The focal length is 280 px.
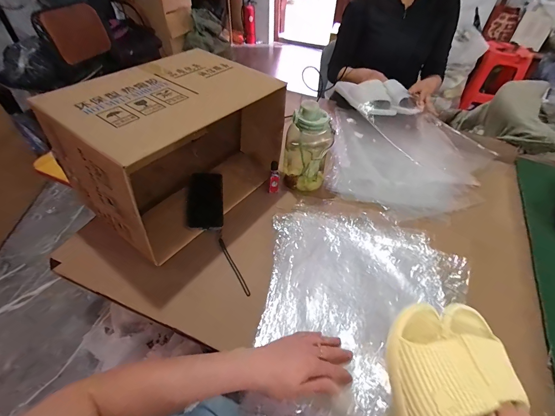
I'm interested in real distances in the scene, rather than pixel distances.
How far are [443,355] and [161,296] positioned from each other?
1.617 feet

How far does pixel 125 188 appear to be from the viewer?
43.3cm

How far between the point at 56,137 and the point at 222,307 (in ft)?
1.417

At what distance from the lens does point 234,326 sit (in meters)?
0.601

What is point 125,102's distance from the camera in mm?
490

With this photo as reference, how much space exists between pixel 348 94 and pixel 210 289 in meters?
0.781

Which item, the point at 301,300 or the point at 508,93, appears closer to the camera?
the point at 301,300

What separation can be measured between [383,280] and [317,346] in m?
0.209

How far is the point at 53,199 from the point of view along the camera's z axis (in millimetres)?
1572

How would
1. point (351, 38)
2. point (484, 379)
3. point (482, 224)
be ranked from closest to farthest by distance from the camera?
point (484, 379)
point (482, 224)
point (351, 38)

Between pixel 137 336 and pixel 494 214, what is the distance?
119.2 centimetres

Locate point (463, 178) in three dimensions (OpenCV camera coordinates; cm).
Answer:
(52.6, -8.4, 80.6)

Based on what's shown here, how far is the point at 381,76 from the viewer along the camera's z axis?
1.005 meters

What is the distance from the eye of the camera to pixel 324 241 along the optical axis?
608 mm

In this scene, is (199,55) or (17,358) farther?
(17,358)

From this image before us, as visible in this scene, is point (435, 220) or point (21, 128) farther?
point (21, 128)

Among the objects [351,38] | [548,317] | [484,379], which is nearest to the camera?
[484,379]

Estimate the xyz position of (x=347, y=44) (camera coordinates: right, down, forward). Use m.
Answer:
(0.263, -0.617, 1.077)

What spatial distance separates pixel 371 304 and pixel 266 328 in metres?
0.202

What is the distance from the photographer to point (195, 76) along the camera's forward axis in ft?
1.965

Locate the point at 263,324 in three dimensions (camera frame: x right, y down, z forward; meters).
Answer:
(-0.024, 0.199, 0.485)

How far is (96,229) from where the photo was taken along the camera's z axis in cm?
57.1

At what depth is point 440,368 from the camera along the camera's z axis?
33.0 centimetres
